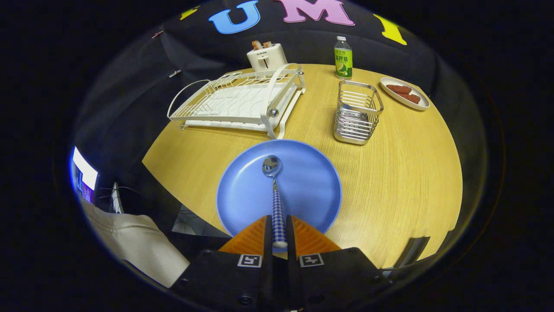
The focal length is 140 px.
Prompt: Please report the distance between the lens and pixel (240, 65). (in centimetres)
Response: About 68.4 centimetres.

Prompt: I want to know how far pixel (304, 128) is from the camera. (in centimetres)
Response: 29.2 centimetres, roughly.

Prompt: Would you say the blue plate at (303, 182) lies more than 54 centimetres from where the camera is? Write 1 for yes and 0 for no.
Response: 0

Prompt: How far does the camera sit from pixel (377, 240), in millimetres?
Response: Roughly 137 millimetres.

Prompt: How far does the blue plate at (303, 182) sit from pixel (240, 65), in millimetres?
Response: Roughly 933 millimetres.

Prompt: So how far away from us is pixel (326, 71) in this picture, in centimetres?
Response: About 44.3 centimetres from the camera.

